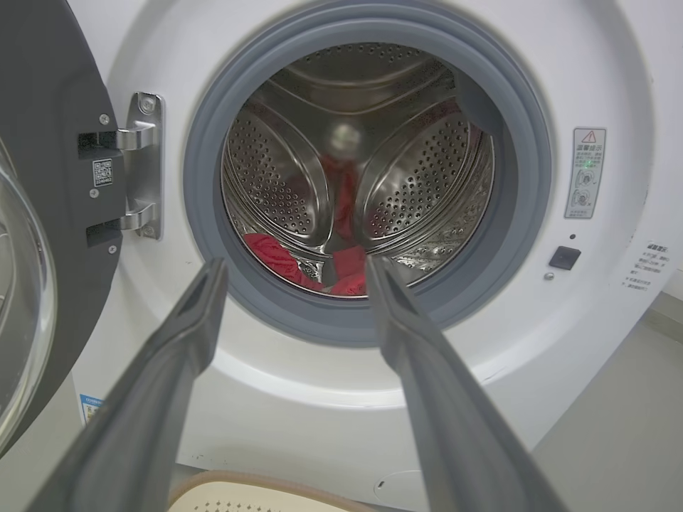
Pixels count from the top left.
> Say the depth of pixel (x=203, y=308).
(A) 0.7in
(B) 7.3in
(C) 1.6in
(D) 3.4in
D
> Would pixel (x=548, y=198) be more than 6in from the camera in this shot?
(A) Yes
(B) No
A
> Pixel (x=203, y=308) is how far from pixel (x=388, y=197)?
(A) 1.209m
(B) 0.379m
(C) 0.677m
C
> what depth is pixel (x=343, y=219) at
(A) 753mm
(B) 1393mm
A
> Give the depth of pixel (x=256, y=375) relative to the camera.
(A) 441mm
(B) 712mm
A
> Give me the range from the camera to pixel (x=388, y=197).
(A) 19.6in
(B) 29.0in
B
